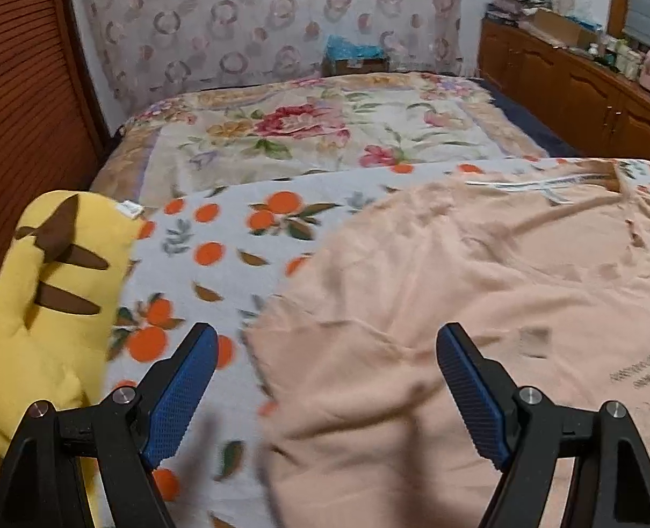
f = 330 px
The point at (288,205) lies at roughly 23.7 centimetres from the camera.
Checking the point at (376,34) against the point at (204,429), the farther from the camera turns out to be the point at (376,34).
Along the camera's viewing axis, the point at (256,470) is 12.6 centimetres out.
Between the point at (141,202) and the point at (466,100), the one lying at greater depth is the point at (466,100).
The point at (323,380) appears at a camera distance of 12.9 centimetres.
The Euclidean distance from the point at (141,202) to the point at (204,429) measures 59.7 centimetres.
